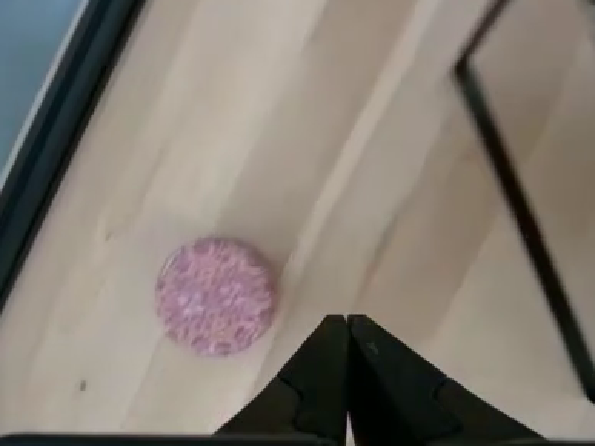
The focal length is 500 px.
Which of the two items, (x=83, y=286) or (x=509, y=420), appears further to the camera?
(x=83, y=286)

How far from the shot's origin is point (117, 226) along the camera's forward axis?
0.296 meters

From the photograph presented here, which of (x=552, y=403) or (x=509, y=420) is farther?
(x=552, y=403)

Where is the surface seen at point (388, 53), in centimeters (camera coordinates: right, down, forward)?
(5.2, -9.7, 29.1)

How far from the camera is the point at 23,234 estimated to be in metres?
0.292

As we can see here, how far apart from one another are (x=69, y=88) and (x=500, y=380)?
29.6 cm

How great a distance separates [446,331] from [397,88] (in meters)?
0.142

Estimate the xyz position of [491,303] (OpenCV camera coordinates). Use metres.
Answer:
(0.110, 0.046, 0.280)

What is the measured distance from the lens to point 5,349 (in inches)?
11.68

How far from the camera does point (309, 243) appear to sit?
289mm

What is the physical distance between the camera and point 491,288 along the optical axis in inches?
11.03

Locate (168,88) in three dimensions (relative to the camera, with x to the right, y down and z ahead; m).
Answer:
(-0.076, -0.079, 0.298)

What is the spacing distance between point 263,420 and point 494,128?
0.263 meters

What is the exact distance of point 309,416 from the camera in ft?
0.203

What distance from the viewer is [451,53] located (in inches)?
11.35

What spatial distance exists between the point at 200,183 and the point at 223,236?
3.4 cm

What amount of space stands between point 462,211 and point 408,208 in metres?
0.030

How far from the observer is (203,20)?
0.299m

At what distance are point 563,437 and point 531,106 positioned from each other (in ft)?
0.615

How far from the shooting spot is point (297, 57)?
29.4cm
